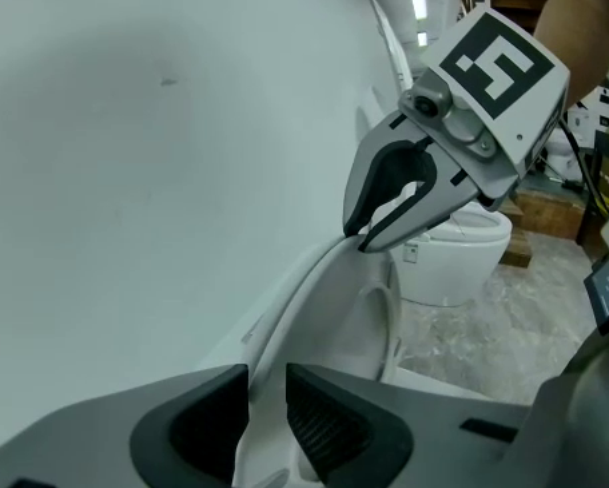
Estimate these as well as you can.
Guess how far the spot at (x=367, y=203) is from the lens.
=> 0.187m
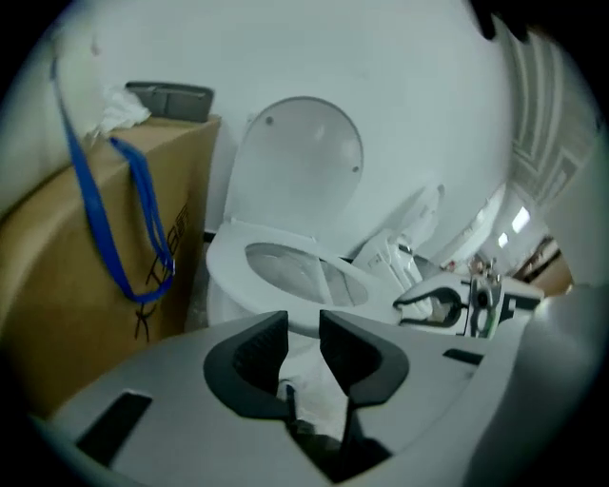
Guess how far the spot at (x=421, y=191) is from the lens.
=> 0.843m
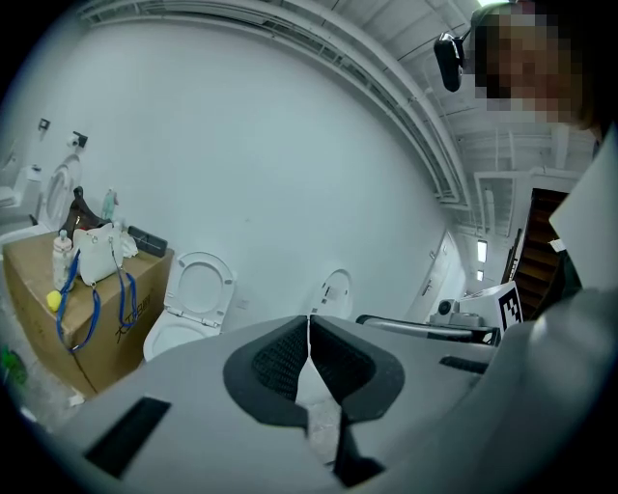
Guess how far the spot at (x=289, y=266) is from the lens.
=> 1.140m
